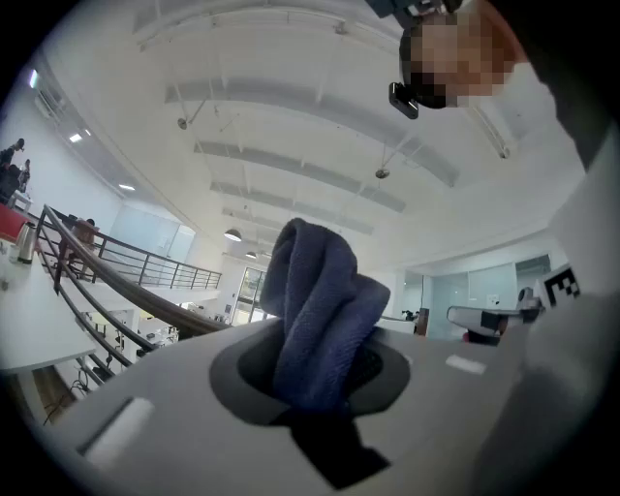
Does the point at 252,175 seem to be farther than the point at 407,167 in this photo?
Yes

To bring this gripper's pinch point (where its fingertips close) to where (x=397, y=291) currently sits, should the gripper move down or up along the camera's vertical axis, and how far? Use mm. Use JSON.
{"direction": "down", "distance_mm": 892}

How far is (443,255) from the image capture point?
1826 millimetres

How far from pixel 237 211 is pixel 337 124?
4101mm

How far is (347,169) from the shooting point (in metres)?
2.390

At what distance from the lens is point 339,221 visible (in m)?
3.884

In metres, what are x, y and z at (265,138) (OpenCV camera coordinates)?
(-0.729, -1.868, 2.072)

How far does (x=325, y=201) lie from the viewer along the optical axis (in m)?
3.414

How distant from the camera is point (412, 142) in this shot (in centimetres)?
147.0

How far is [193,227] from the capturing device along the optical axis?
3.380 meters

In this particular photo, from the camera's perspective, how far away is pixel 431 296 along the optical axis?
10.411 ft

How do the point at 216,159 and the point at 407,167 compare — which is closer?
the point at 407,167

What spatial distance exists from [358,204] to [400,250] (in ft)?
4.523

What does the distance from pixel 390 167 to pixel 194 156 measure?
3949mm

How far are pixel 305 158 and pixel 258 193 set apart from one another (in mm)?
1756

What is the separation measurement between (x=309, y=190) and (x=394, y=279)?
9.104 ft

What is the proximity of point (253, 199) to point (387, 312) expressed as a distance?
4205 millimetres

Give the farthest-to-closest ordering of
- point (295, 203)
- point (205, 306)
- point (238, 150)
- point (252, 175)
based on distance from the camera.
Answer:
point (205, 306) > point (295, 203) > point (252, 175) > point (238, 150)

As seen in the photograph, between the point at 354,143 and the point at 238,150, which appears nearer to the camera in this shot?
the point at 354,143

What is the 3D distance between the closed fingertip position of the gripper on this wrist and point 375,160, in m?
2.663

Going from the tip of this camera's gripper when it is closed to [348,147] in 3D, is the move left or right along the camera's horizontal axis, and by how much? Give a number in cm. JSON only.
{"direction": "right", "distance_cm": 59.8}

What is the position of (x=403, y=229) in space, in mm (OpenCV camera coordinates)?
(2051, -425, 2855)

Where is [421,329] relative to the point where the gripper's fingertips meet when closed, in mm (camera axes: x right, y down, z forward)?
(1790, 1248, 1709)

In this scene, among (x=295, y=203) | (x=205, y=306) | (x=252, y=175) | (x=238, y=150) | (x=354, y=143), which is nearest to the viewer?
(x=354, y=143)

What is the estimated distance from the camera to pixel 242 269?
20.725ft

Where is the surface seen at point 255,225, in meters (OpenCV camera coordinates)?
(-1.925, -0.836, 5.015)

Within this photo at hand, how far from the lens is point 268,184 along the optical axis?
3.204 metres
